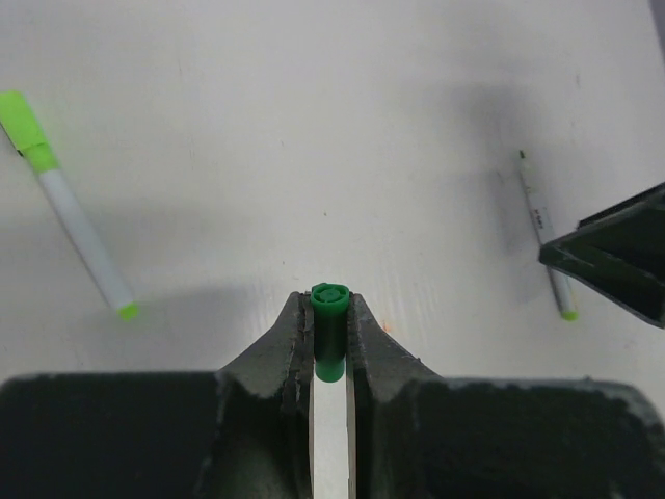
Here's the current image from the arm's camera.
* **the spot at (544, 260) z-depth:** 0.26 m
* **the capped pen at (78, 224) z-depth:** 0.18 m
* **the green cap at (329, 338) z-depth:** 0.13 m
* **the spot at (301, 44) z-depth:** 0.25 m
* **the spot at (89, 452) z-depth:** 0.03 m
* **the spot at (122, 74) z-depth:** 0.20 m
